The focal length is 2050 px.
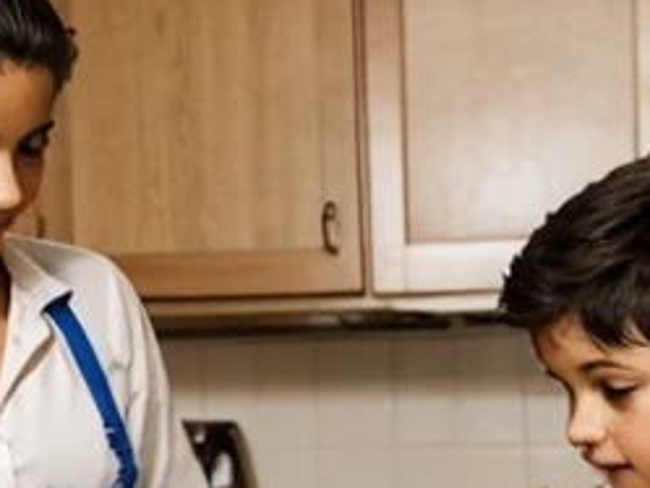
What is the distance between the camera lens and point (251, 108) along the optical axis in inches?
119

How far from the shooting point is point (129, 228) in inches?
121

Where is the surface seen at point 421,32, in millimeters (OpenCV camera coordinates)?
(137, -303, 2999)

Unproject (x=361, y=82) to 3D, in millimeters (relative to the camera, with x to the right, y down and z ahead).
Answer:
(52, -234, 3013)

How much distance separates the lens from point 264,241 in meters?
3.03

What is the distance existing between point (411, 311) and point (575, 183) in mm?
313

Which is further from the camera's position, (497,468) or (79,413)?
(497,468)

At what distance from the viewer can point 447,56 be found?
118 inches

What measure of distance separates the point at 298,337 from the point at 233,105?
1.69 feet

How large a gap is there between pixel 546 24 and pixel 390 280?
1.39ft

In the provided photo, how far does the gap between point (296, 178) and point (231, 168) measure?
0.32 ft

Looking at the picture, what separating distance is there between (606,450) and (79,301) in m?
0.47

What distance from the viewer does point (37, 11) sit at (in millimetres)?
1544

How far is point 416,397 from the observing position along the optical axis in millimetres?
3355

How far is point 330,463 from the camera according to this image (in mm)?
3363

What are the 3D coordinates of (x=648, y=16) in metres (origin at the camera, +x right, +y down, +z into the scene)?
(0.45, -0.32, 2.95)

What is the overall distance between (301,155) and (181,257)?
0.76 ft

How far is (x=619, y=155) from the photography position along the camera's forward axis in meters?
2.96

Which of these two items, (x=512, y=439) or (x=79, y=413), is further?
(x=512, y=439)

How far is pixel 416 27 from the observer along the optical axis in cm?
300
